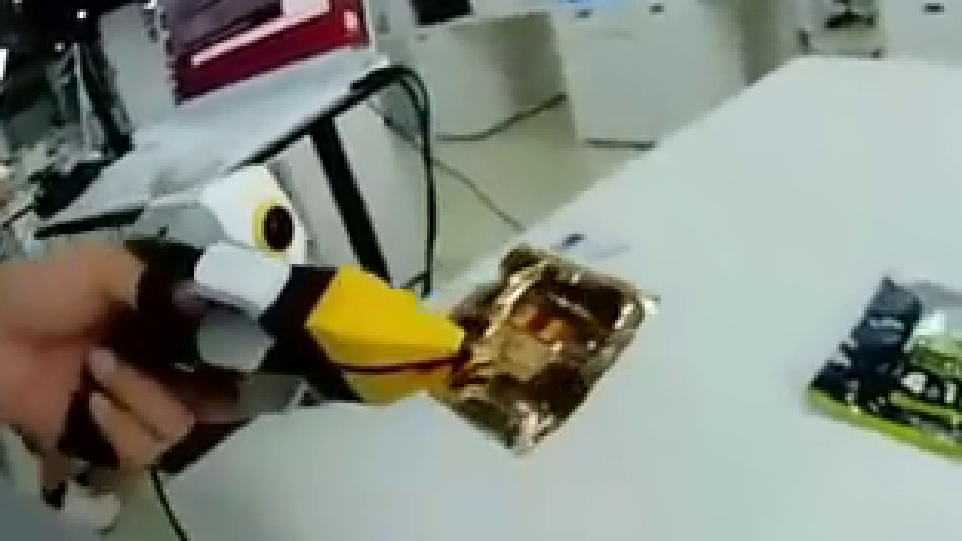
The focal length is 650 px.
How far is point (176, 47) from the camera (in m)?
0.662
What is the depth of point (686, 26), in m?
2.406
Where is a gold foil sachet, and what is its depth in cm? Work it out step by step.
Position in the image: (554, 321)
Edges: (465, 420), (588, 271)
Size in the image = √((588 - 465)² + (420 - 271)²) = 193 px
Physical size ≈ 5.9 cm
Distance from the camera = focal length · physical size / size in the image = 650 · 5.9 / 193 = 19.9 cm
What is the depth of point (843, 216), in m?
0.481
